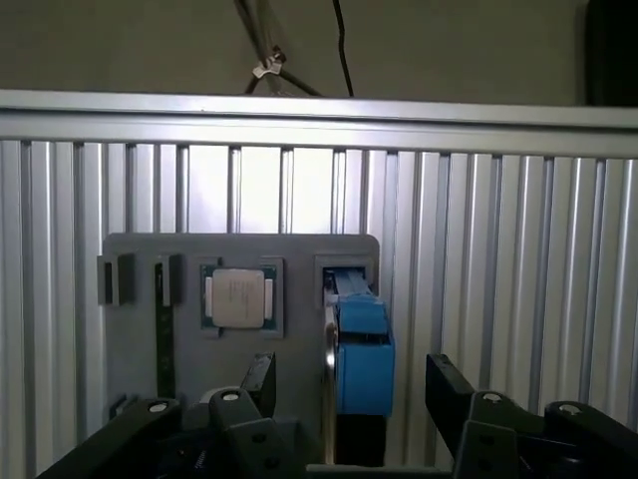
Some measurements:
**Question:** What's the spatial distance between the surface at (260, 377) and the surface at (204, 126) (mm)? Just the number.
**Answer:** 221

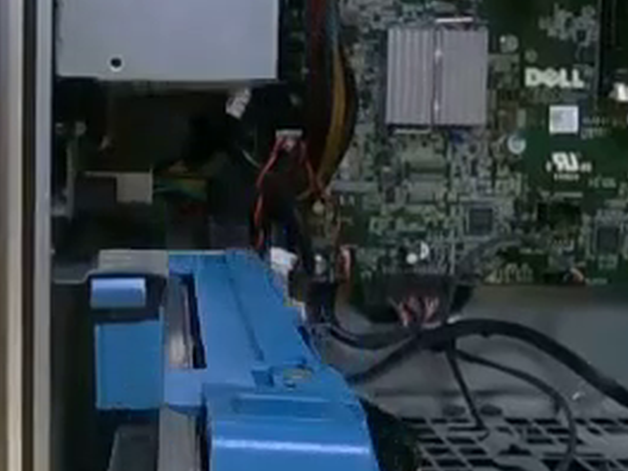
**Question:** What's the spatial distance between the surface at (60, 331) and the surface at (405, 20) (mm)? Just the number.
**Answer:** 218

